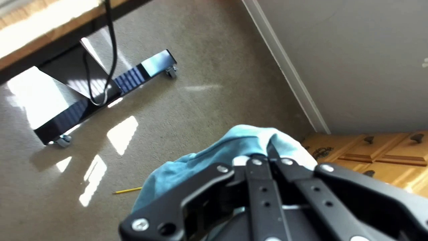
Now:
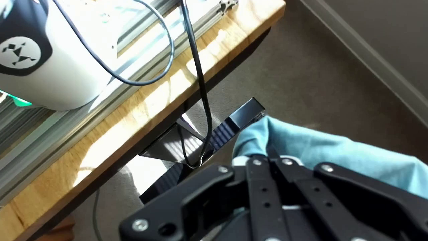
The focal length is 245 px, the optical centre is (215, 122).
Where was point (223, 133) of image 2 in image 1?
[133, 77]
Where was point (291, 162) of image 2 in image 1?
on the gripper
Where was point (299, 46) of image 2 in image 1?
[217, 12]
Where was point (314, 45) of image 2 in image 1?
[229, 14]
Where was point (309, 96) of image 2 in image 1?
[217, 60]
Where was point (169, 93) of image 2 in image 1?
[75, 7]
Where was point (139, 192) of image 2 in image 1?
[33, 127]
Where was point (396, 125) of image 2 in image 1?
[277, 95]
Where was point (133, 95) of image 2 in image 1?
[35, 0]
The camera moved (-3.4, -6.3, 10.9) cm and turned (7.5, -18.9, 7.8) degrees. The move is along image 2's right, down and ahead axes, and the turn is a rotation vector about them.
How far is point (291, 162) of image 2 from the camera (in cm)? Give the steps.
In image 1: it moves with the camera, so can't triangulate
Depth ≈ 12.8 cm
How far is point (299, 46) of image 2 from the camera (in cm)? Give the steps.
In image 1: (217, 12)
Lens distortion: small
With the camera's turn undone = (217, 12) rotated by (-7.5, 18.9, -7.8) degrees = (285, 40)
Shift in x = 285 − 299 = -14 px
Pixels from centre = 285 − 215 = 70 px
Depth = (focal length × move right − pixels from centre × move ahead) / shift = (245 × (-3.4) − 70 × 10.9) / (-14) = (-833 − 763) / (-14) = -1596 / (-14) = 114.0 cm
